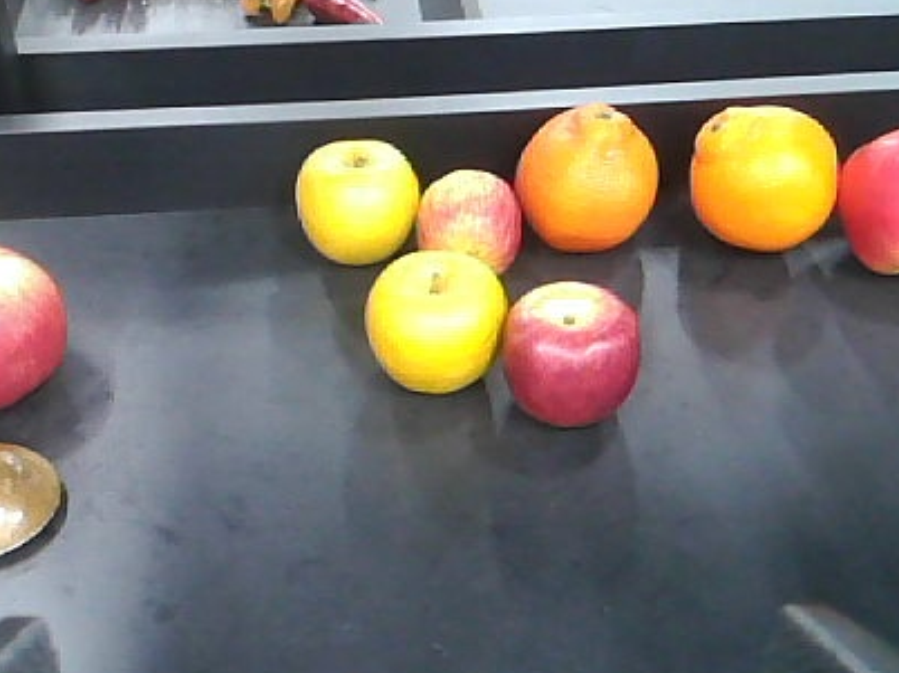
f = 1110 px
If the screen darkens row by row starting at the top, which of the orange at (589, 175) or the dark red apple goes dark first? the orange
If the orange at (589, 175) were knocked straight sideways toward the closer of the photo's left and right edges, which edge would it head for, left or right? right
